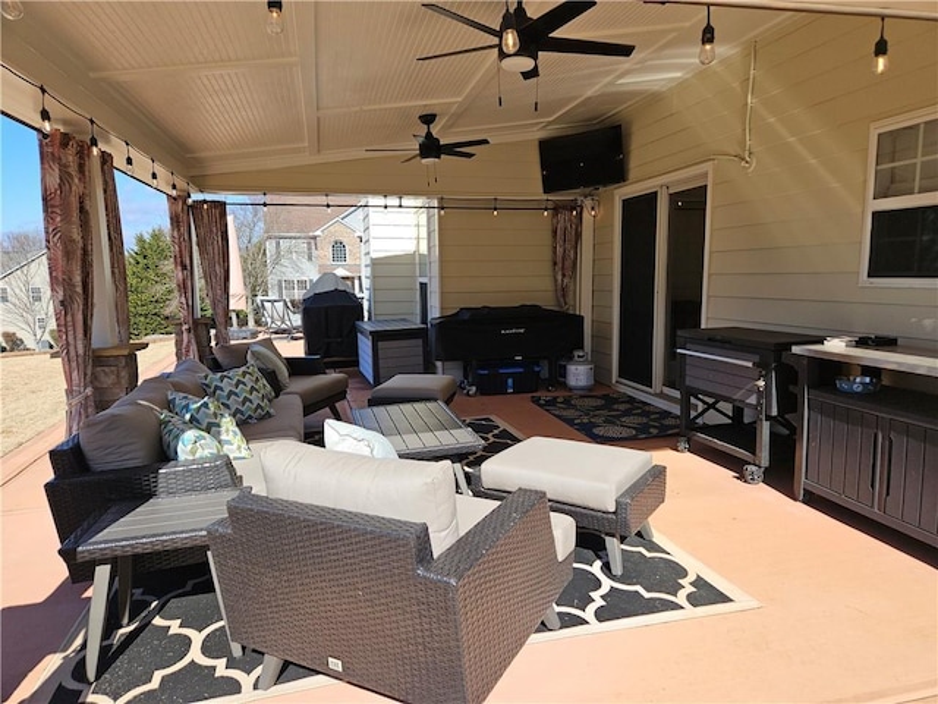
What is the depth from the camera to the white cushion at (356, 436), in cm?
227.3
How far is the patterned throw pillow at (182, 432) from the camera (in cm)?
263.5
